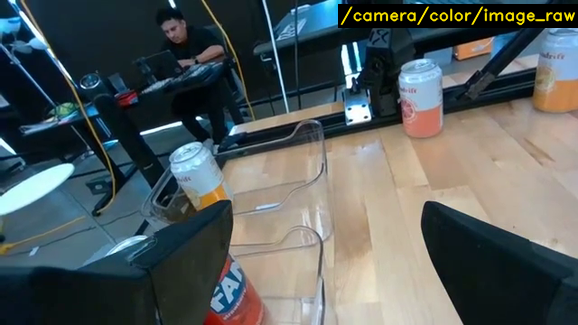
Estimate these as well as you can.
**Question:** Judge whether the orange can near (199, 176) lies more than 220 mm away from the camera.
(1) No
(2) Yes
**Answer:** (2)

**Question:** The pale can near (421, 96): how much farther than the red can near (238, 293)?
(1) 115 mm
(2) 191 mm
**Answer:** (2)

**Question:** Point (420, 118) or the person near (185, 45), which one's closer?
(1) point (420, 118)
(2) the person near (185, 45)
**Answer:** (1)

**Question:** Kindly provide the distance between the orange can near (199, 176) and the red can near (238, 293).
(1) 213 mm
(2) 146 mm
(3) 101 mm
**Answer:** (1)

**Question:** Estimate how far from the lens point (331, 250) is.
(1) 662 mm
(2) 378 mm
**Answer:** (2)

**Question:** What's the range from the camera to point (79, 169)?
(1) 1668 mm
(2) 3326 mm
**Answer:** (2)

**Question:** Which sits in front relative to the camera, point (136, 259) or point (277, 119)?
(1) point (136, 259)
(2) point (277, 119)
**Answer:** (1)

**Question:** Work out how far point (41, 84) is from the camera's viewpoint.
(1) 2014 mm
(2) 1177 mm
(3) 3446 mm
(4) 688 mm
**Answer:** (3)

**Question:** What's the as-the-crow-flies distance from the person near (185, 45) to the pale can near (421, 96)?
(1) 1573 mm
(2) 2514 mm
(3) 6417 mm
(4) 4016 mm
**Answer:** (2)

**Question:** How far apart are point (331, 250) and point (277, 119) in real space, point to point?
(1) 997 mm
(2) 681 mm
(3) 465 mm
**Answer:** (3)

